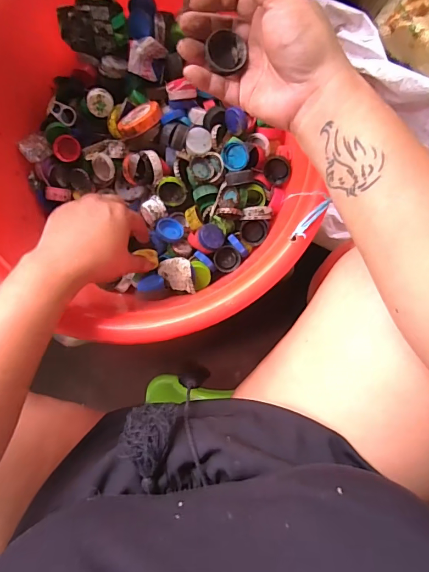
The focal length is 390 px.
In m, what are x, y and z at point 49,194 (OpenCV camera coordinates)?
(-0.202, -0.113, 0.477)

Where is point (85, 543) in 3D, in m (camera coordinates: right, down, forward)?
(-0.064, 0.128, 0.199)

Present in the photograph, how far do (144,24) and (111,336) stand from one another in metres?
0.339

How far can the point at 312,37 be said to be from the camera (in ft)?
0.749

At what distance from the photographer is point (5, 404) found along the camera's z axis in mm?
281

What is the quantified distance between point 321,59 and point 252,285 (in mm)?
179

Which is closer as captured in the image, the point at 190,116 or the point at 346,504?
the point at 346,504

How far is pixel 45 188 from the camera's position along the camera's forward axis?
18.89 inches

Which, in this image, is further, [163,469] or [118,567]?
[163,469]

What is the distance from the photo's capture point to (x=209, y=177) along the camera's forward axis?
0.435 metres

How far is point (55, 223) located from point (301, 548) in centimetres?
30.4

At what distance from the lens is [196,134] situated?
43.3 centimetres

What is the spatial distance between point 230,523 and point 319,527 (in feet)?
0.145

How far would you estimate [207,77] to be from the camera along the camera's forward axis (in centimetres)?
28.5

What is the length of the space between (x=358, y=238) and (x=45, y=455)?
0.338m

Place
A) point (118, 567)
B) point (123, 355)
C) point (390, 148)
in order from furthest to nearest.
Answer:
point (123, 355) > point (390, 148) > point (118, 567)

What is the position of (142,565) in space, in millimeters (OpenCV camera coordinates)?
(-33, 130, 186)

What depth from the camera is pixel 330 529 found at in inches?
7.31

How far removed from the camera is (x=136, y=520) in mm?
211

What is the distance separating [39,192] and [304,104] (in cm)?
36.5

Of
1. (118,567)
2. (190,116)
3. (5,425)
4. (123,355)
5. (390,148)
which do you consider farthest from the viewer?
(123,355)

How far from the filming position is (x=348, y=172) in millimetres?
246

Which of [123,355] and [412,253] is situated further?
[123,355]
